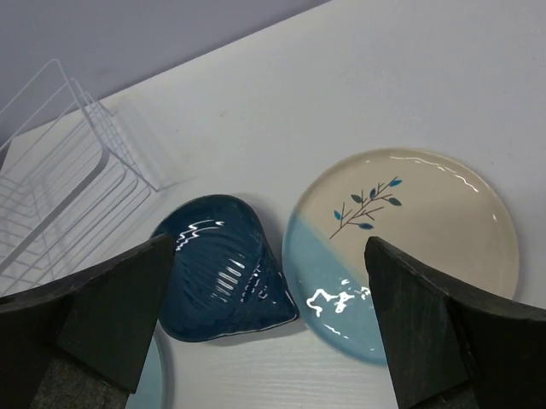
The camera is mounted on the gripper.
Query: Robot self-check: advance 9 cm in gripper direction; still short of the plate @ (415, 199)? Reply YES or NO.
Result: YES
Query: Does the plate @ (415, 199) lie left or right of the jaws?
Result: Right
